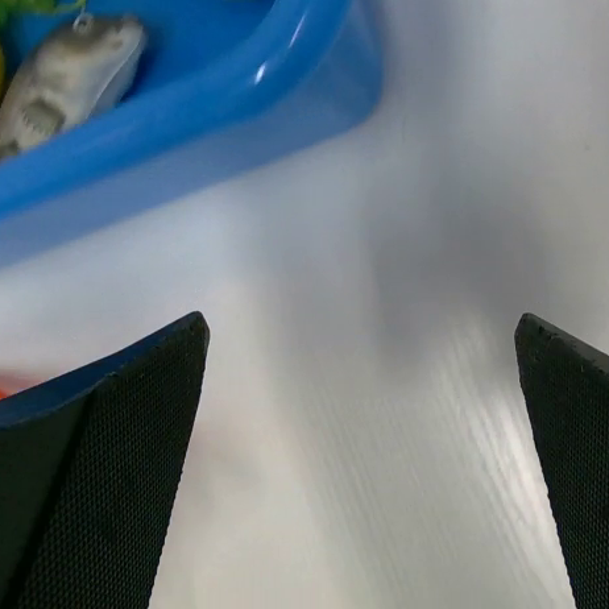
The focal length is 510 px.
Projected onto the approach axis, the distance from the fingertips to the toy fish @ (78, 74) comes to 17.9 centimetres.
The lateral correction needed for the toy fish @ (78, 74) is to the left.
